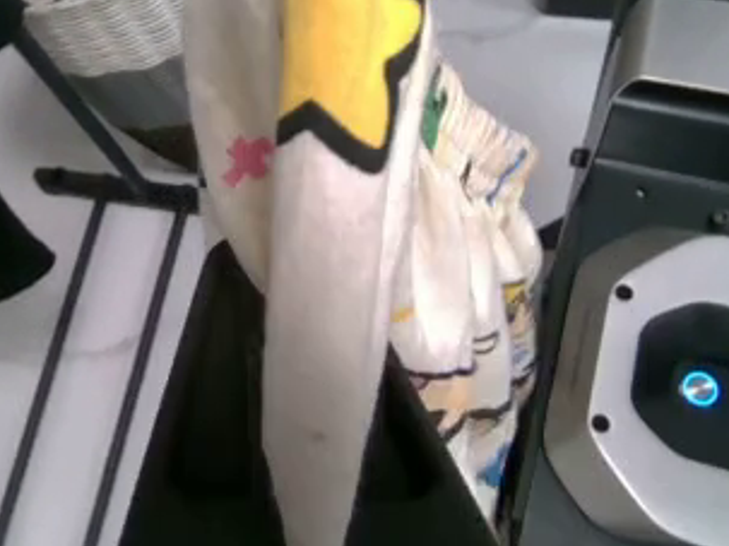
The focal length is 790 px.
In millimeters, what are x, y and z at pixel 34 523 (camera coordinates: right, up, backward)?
(-474, -367, -1059)

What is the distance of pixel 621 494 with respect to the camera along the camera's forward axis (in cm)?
35.5

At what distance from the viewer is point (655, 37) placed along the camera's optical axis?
39.9cm

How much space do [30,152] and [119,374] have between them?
44.1cm

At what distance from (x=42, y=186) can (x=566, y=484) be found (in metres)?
1.097

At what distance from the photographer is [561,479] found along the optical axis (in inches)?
14.48

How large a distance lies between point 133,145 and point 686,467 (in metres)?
0.990

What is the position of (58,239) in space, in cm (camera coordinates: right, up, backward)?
(-50.0, 5.5, -121.8)

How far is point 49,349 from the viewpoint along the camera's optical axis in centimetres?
114.8

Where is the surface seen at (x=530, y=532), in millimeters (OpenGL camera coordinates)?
(70, -114, -359)

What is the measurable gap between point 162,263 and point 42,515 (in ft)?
1.371

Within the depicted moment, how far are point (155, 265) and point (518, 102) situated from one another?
598mm

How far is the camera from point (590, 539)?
0.362 m

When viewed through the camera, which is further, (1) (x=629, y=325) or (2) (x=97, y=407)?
(2) (x=97, y=407)

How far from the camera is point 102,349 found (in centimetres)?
114.3

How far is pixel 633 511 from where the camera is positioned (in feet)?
1.162

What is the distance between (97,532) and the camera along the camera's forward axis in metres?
1.046

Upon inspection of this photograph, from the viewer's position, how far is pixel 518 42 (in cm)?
125.7

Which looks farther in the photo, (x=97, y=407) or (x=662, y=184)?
(x=97, y=407)

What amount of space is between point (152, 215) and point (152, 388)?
0.934 ft
